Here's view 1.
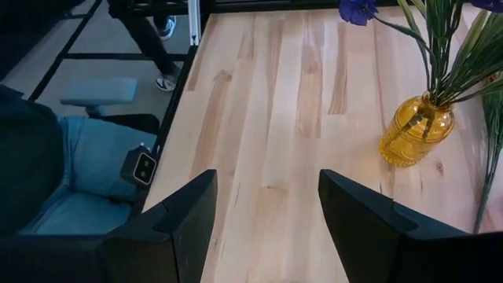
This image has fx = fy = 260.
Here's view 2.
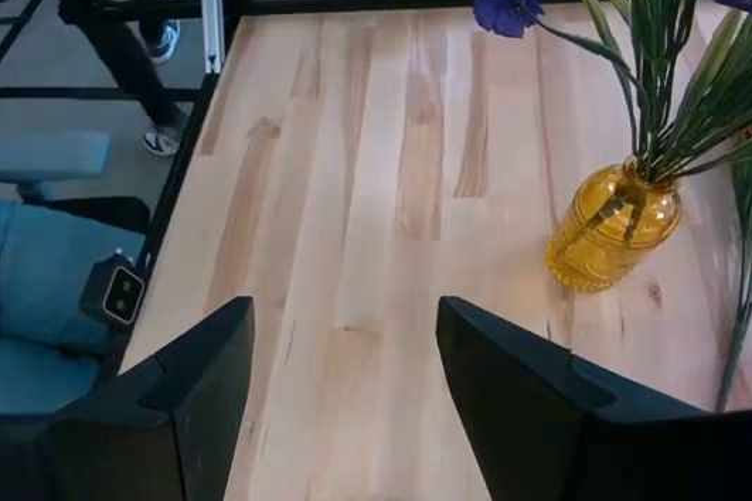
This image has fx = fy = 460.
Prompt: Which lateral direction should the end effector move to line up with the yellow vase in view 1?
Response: right

